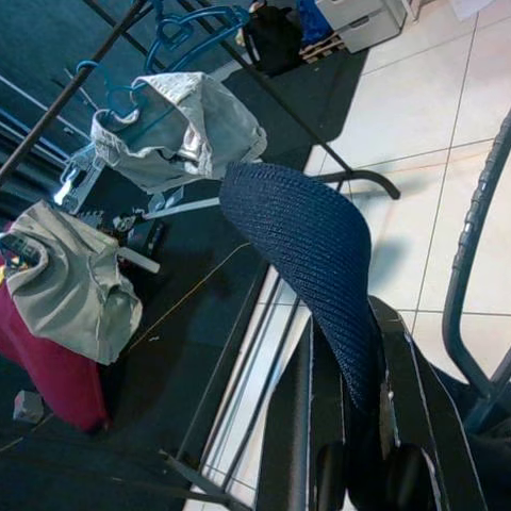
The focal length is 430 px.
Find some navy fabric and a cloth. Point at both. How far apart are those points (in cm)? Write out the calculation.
Navy fabric: at (303, 228), depth ≈ 7.7 cm
Cloth: at (187, 128), depth ≈ 89.7 cm
Gap in the image plane ≈ 37.3 cm
Depth gap = 89.7 - 7.7 = 82.0 cm
Straight-line distance = √(gap in the image plane² + depth gap²) = √(37.3² + 82.0²) = 90.1 cm
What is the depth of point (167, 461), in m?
1.169
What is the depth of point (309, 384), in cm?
7.0
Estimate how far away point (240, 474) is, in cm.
110.5
